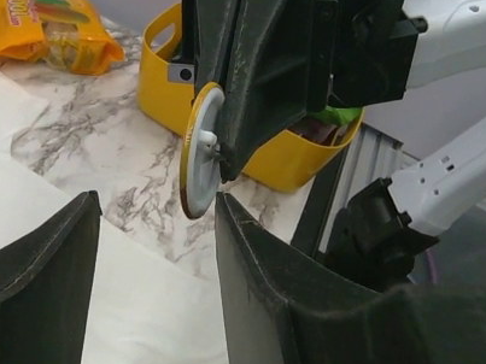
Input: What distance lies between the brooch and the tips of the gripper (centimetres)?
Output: 2.2 centimetres
